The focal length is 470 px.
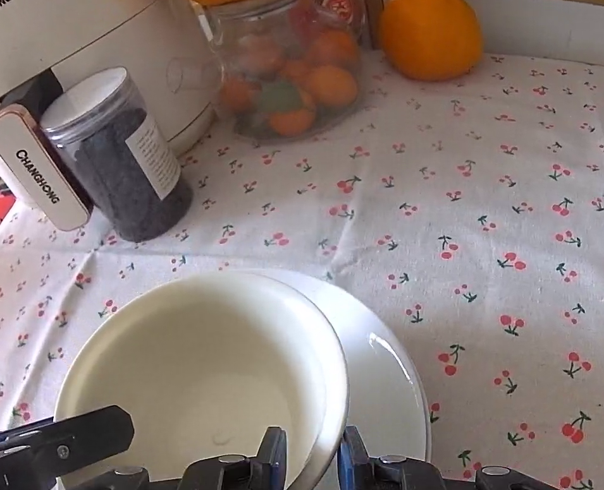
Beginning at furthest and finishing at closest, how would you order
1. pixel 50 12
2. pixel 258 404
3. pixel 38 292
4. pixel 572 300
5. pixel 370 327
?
pixel 38 292 > pixel 50 12 > pixel 572 300 > pixel 370 327 > pixel 258 404

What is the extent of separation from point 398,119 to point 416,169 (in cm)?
6.4

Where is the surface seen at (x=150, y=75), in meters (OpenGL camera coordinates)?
(-0.119, 0.138, -0.346)

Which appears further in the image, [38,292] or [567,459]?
[38,292]

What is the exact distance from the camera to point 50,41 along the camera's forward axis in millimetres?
297

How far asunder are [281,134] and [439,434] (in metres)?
0.27

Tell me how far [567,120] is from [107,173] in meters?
0.37

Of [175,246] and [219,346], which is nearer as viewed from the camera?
[219,346]

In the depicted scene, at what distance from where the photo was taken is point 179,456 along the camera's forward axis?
165 mm

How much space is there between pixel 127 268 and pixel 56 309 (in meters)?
0.07

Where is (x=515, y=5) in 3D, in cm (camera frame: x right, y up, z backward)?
(21.6, 26.1, -41.3)

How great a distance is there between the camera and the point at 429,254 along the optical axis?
28.6cm

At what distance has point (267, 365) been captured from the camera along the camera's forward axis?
0.17 m

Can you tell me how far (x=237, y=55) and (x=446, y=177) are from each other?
0.19 m

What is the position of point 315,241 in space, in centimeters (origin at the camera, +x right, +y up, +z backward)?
(0.9, 0.2, -31.1)

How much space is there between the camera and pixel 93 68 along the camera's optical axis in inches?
12.69

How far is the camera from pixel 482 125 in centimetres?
36.2

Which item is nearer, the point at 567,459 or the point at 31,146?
the point at 567,459

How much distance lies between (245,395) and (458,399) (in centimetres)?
11.4

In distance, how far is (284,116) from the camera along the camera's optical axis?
14.86 inches

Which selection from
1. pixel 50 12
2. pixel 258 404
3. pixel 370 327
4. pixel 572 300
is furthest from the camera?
pixel 50 12

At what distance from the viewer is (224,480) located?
84mm

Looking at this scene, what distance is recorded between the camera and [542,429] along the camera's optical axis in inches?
7.78
